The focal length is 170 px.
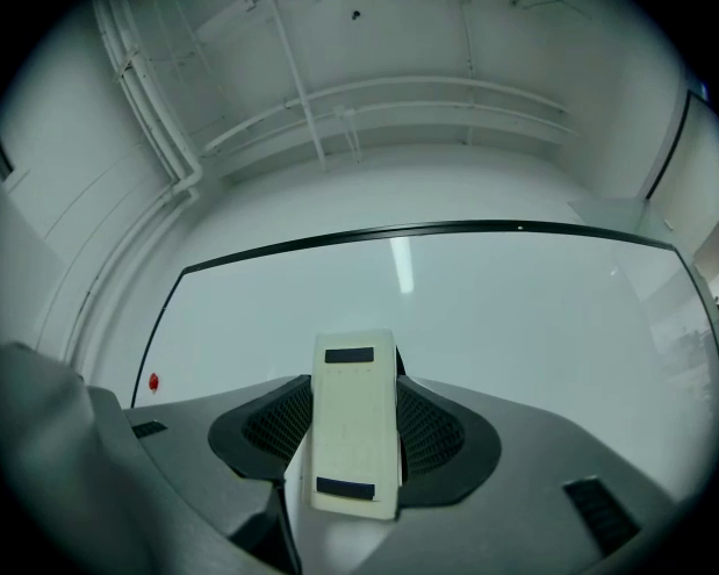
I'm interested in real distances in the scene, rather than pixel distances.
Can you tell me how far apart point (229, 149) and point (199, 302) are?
6.852 feet

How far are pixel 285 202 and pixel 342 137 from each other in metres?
1.007

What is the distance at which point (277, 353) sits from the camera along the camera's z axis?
0.148m

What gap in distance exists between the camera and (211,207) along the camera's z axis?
152.3 cm

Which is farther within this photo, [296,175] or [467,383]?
[296,175]

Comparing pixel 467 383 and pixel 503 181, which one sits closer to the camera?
pixel 467 383

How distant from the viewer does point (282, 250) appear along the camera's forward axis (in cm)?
22.9

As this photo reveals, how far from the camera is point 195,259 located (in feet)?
3.206

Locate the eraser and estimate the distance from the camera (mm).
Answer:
(354,425), 87 mm

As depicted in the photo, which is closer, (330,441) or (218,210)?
(330,441)

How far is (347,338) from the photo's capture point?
0.369 feet

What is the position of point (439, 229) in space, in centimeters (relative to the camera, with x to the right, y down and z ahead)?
(8.9, -6.5, 18.0)

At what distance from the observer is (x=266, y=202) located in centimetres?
115.4

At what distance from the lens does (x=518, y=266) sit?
0.134 m

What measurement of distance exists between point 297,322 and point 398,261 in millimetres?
115

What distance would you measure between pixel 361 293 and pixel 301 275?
0.078m

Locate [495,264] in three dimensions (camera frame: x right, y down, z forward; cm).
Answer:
(12.9, -2.2, 14.2)

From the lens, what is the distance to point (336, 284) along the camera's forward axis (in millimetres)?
175
